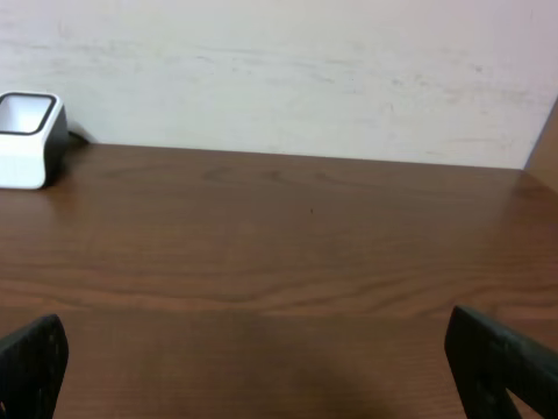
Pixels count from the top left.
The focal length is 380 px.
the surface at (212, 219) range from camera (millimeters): 440
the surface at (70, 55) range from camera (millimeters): 512
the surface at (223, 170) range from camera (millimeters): 555
